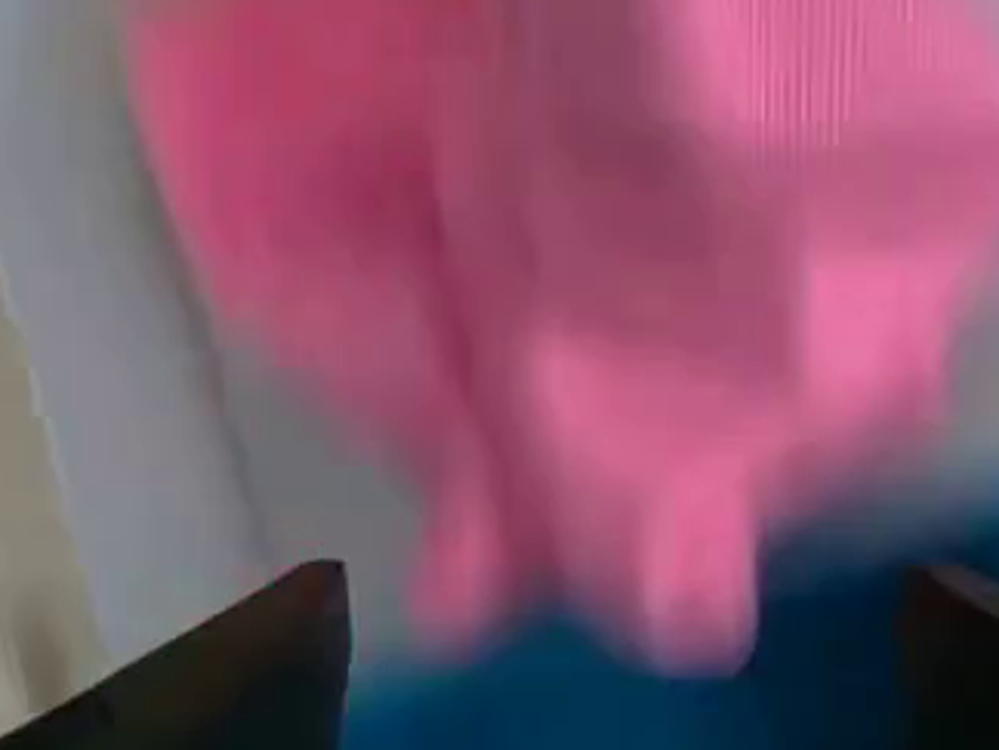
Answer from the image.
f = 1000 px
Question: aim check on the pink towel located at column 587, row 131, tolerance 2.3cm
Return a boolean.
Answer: false

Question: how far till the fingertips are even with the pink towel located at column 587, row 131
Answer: 0.121m

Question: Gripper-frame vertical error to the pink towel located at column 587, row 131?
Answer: 0.041m up

